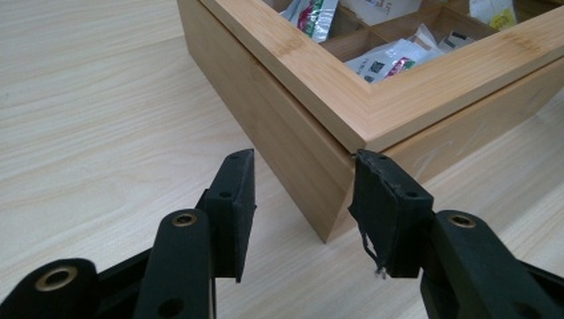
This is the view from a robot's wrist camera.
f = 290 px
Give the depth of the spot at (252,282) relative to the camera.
roughly 15.9 centimeters
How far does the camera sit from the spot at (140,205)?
roughly 18.5 centimeters
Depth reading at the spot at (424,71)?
roughly 12.6 centimeters
